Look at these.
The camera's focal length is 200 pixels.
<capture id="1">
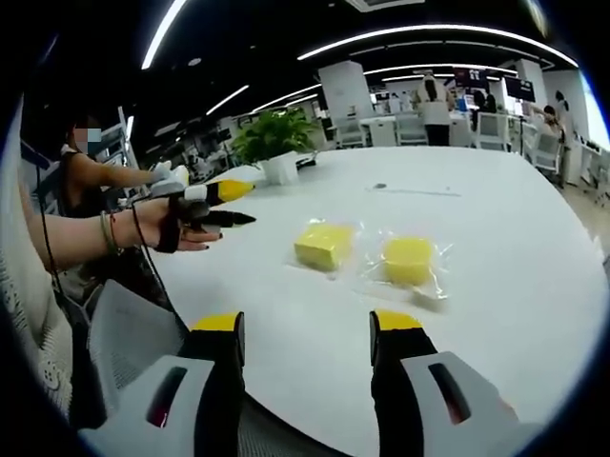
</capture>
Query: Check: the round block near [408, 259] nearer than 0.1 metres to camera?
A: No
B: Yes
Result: A: No
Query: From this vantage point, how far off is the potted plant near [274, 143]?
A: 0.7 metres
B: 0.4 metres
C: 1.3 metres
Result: A: 0.7 metres
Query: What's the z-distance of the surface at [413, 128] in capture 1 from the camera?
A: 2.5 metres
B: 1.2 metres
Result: A: 2.5 metres
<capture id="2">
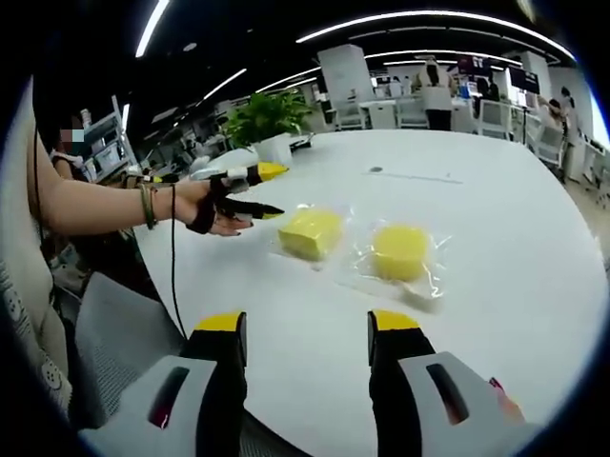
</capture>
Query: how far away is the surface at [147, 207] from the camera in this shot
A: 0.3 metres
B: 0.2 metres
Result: B: 0.2 metres
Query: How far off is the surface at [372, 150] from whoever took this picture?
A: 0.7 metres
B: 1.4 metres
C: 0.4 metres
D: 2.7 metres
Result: A: 0.7 metres
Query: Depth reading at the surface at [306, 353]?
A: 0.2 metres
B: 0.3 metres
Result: A: 0.2 metres
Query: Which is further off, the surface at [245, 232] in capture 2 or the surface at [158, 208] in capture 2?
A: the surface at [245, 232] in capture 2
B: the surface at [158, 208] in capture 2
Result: A: the surface at [245, 232] in capture 2
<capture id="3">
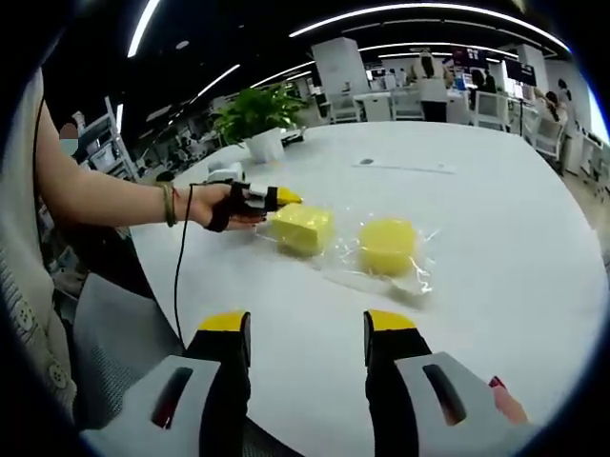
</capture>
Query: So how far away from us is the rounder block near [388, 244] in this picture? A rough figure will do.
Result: 0.2 metres
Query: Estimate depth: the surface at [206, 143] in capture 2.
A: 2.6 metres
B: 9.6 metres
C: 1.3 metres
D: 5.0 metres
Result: D: 5.0 metres
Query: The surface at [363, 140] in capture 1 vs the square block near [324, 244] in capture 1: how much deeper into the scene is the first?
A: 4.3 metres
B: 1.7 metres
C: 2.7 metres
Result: C: 2.7 metres
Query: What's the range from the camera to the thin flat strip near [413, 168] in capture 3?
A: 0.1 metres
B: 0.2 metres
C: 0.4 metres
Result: C: 0.4 metres
